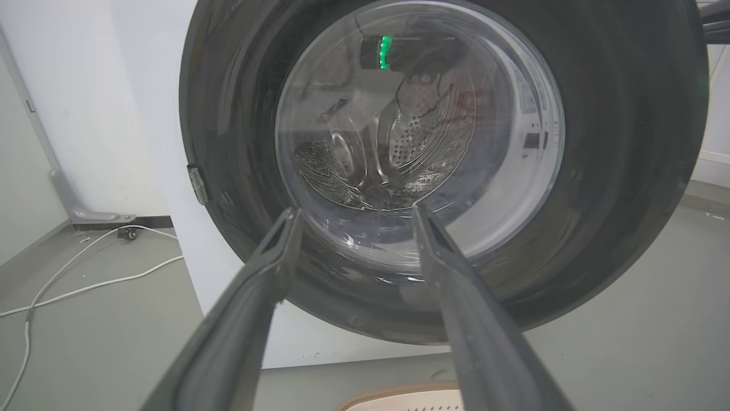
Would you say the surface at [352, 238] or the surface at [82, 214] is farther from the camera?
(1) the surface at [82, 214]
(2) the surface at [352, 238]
(1)
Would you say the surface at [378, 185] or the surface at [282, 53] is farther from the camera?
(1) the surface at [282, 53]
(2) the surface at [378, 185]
(2)
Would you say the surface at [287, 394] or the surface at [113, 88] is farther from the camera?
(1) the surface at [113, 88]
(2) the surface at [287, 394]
(1)
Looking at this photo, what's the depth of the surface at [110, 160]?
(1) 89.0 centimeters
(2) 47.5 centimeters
(1)
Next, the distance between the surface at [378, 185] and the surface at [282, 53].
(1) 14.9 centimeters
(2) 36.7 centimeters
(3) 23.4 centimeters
(3)
